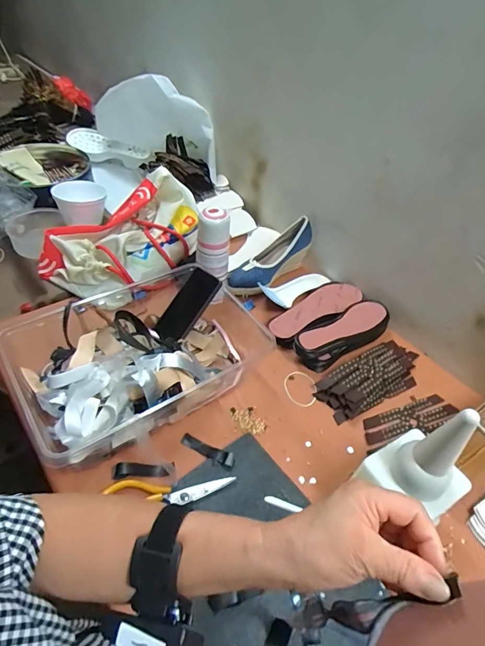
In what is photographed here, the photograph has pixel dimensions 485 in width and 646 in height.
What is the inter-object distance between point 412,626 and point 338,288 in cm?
69.2

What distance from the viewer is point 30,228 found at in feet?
3.084

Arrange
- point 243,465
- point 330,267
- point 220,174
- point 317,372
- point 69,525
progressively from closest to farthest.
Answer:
point 69,525
point 243,465
point 317,372
point 330,267
point 220,174

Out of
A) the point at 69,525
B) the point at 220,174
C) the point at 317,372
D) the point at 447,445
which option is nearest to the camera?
the point at 69,525

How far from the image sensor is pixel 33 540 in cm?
29.3

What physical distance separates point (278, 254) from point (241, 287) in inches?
4.73

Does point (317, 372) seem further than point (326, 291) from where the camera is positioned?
No

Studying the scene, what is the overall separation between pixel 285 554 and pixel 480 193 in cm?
61.1

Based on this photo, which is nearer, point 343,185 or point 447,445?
point 447,445

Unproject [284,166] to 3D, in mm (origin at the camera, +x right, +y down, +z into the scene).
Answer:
(98, -366, 927)

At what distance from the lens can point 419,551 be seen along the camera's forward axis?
0.875 ft

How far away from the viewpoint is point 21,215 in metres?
0.923

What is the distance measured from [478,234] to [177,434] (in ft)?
1.923

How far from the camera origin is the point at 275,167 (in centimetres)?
94.3

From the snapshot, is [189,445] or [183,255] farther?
[183,255]

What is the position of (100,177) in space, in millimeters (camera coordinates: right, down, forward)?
(-418, -431, 1174)

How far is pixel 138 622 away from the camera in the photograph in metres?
0.281

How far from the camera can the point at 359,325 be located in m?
0.774

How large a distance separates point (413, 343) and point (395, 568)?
0.635 meters

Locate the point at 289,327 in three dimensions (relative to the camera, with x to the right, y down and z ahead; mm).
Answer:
(92, 10, 787)

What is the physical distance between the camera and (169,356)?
2.029ft

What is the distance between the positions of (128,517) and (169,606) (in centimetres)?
6.7

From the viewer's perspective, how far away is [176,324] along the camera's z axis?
0.751m
